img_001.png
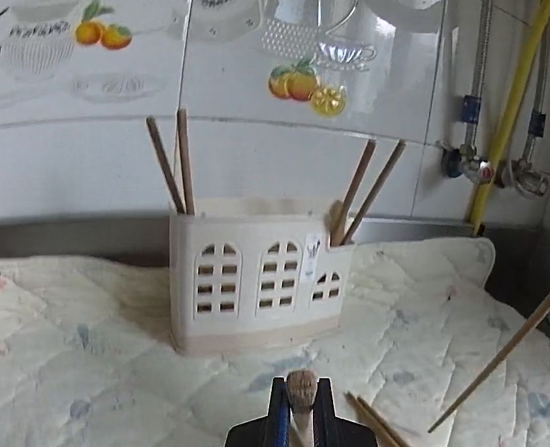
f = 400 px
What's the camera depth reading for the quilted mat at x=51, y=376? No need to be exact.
roughly 32 centimetres

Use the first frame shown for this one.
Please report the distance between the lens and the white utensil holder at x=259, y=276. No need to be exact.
roughly 38 centimetres

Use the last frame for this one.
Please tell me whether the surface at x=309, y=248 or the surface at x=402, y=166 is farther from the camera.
the surface at x=402, y=166

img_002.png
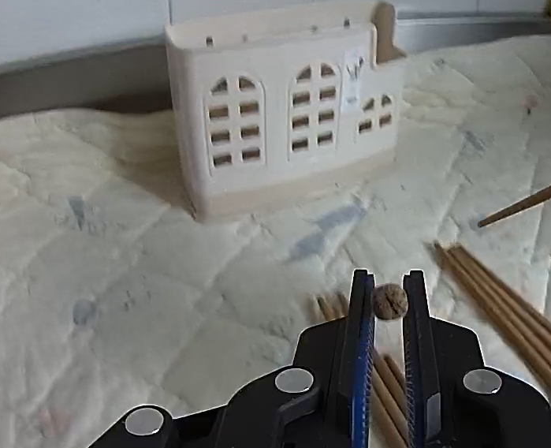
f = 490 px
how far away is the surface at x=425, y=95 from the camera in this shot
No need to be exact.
roughly 48 centimetres

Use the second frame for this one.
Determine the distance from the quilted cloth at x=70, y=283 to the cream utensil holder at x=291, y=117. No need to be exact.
roughly 21 centimetres

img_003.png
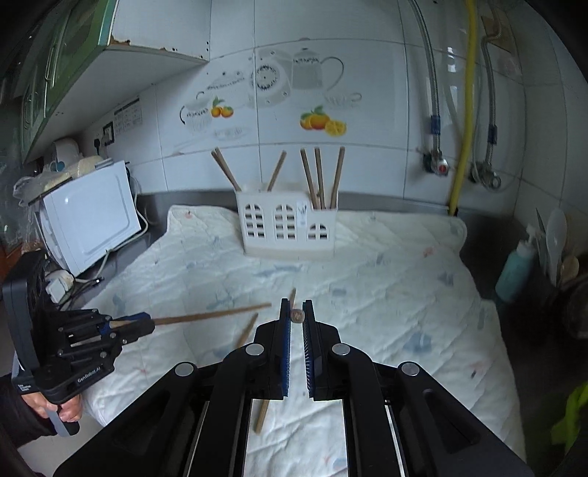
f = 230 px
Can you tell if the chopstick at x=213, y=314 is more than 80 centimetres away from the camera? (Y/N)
N

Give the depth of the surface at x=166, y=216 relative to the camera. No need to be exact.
roughly 65 centimetres

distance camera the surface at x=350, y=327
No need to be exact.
roughly 30 centimetres

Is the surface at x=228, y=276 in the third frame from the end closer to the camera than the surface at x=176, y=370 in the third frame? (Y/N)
N

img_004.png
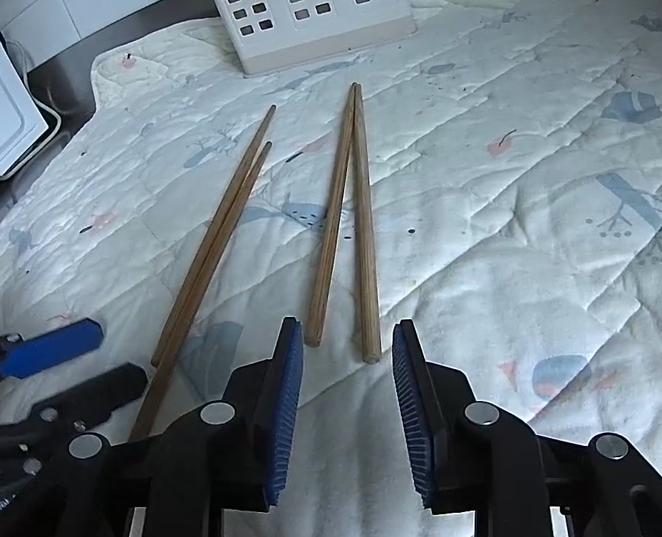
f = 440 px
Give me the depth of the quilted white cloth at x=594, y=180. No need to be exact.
roughly 19 centimetres

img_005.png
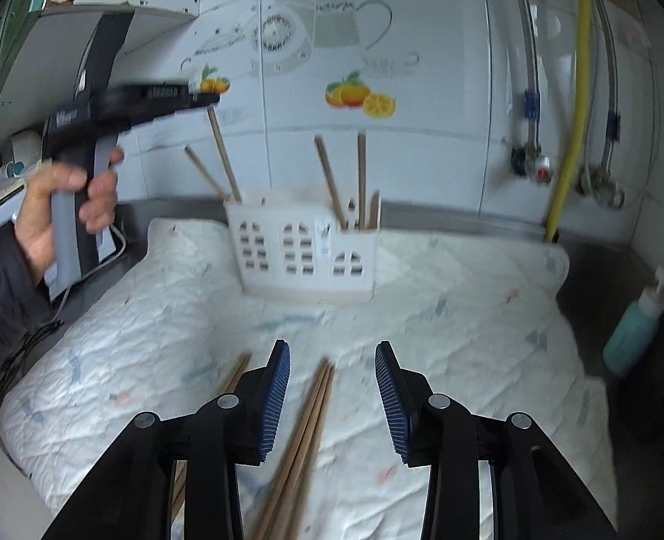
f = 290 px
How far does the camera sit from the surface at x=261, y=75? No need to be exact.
roughly 36 centimetres

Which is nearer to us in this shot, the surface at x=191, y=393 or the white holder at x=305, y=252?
the surface at x=191, y=393

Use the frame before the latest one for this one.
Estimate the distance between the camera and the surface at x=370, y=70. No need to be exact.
roughly 35 centimetres

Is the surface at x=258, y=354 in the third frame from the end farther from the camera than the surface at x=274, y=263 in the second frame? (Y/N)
N

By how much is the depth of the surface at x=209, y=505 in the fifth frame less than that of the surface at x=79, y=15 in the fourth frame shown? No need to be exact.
49 centimetres

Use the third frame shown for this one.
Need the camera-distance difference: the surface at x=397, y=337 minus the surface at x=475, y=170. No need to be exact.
roughly -7 centimetres

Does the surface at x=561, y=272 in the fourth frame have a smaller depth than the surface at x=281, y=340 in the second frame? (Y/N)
Y

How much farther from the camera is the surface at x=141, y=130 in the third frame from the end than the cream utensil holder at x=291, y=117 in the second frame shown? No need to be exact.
18 centimetres

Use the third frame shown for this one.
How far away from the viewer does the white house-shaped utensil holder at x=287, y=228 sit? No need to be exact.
roughly 43 centimetres

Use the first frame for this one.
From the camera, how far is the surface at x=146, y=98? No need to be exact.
roughly 42 centimetres

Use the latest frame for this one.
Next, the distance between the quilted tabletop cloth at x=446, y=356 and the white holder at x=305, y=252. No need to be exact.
roughly 21 centimetres

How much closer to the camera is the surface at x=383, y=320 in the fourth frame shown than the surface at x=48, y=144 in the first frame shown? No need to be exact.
22 centimetres

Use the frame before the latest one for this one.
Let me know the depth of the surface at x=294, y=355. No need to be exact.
roughly 11 centimetres

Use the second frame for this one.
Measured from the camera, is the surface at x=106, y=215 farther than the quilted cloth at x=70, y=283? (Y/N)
Y

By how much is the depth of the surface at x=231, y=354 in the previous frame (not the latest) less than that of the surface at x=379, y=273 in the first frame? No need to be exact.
34 centimetres

